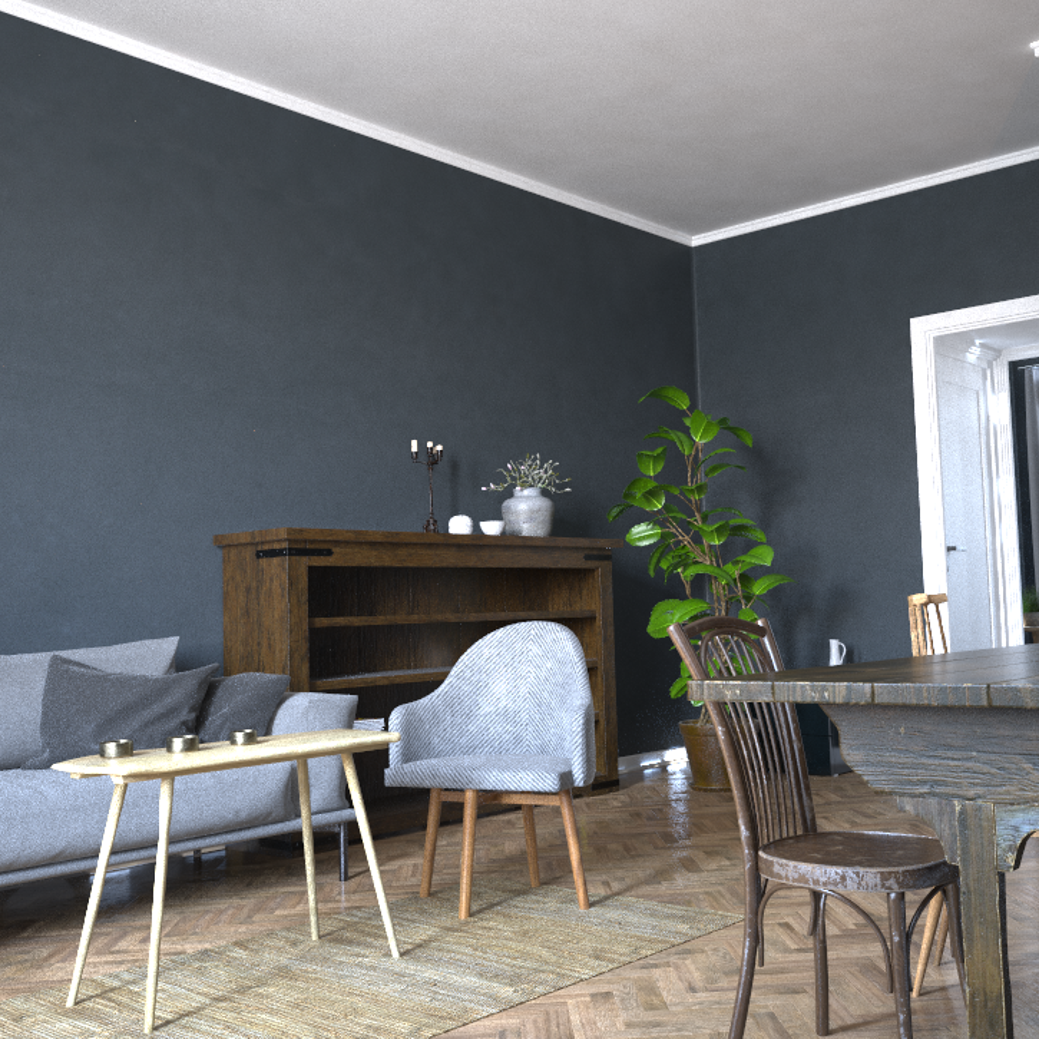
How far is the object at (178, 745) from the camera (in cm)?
293.2
